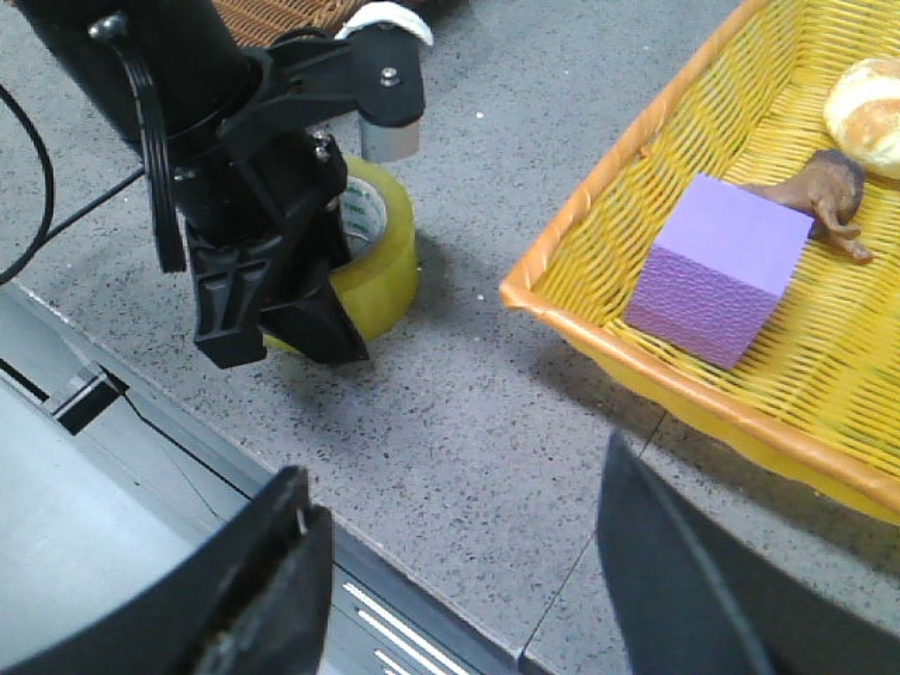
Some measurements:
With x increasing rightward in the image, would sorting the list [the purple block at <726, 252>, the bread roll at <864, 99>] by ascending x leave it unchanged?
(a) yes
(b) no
a
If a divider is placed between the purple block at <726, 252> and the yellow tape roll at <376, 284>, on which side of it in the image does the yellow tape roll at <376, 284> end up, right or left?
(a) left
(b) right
a
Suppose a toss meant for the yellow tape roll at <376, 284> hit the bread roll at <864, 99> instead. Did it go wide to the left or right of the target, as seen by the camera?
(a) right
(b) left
a
